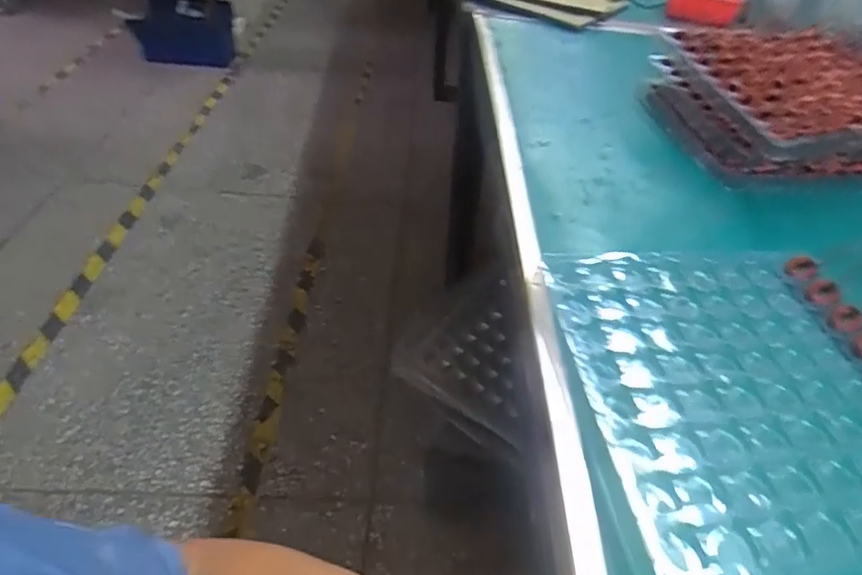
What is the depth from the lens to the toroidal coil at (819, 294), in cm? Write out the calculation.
Opposite edges: (803, 293), (839, 293)
Real span across the line of sight ≈ 3.3 cm
Span in the image = 839 − 803 = 36 px
Focal length ≈ 580 px
Depth = focal length × real span / span in the image = 580 × 3.3 / 36 = 53.2 cm
